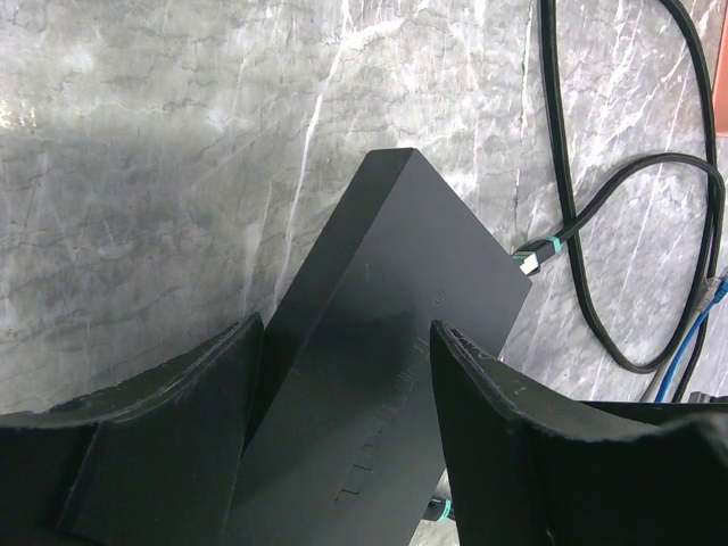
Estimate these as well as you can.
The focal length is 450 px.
- depth to the spot at 238,428: 4.9 inches.
- the spot at 146,109 camera distance: 4.8 inches.
- the spot at 83,185 camera distance: 4.6 inches.
